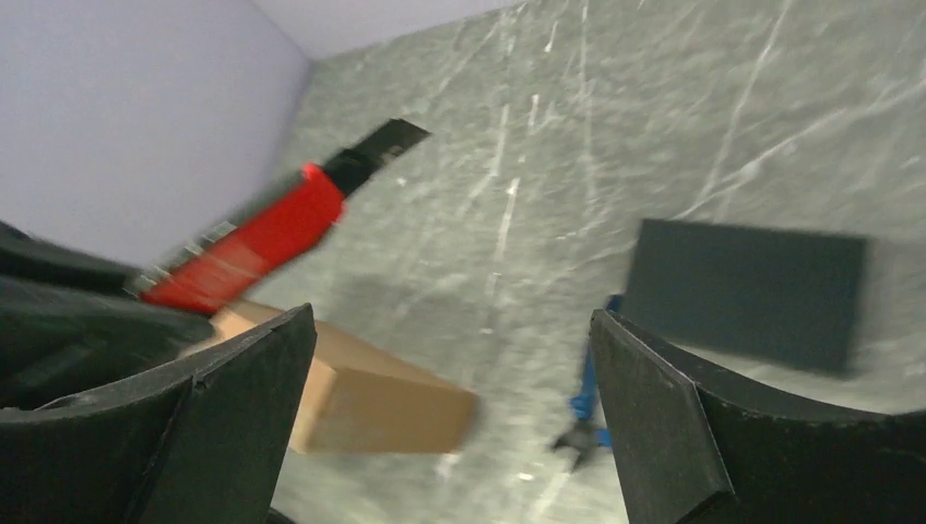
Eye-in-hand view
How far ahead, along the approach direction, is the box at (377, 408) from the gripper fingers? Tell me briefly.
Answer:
Looks like 6.4 centimeters.
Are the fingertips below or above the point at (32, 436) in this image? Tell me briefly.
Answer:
The fingertips appear above the point at (32, 436) in the image.
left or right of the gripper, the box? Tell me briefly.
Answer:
Confirmed: left.
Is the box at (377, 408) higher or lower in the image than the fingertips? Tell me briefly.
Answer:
The box at (377, 408) is lower in the image.
